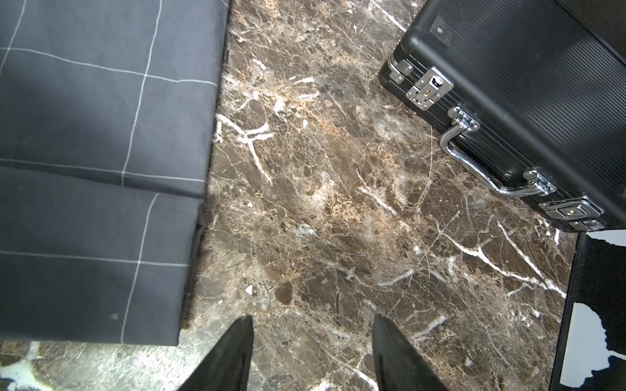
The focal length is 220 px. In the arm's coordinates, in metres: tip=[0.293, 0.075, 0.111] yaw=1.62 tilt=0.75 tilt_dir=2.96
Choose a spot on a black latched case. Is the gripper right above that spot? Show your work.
Black latched case: at (542, 85)
Spot straight below the gripper: (287, 293)
Offset right in the picture ~ 0.252 m
Offset up in the picture ~ 0.191 m
Picture right, in the arm's axes = (cos(yaw), sin(yaw)) = (cos(1.62), sin(1.62)) = (-0.049, 0.999)
Picture up, in the arm's axes = (-sin(yaw), cos(yaw)) = (-0.999, -0.049)
Move = offset right * picture right + offset up * picture up = 0.252 * (-0.049, 0.999) + 0.191 * (-0.999, -0.049) = (-0.203, 0.242) m
New position = tip + move = (0.293, 0.075) + (-0.203, 0.242) = (0.090, 0.317) m
Length of the move = sqrt((-0.203)**2 + 0.242**2) = 0.316 m
Lined up (within 0.02 m)? 0.316 >= 0.02, so no
